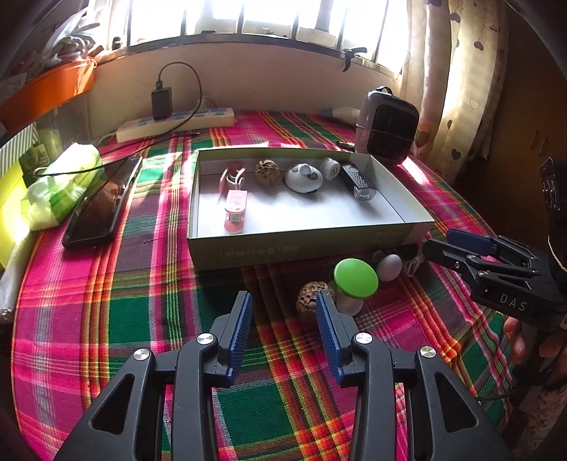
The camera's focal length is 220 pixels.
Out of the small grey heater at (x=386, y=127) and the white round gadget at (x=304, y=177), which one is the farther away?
The small grey heater is further.
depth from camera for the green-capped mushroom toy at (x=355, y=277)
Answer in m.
Around 0.140 m.
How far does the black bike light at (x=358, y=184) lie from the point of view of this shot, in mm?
Depth: 242 mm.
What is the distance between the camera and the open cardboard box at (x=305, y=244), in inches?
Its depth is about 6.4 in.
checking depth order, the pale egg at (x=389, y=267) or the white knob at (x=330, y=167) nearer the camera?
Should be the pale egg.
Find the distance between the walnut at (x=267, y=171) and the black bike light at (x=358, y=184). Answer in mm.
The distance is about 108 mm.
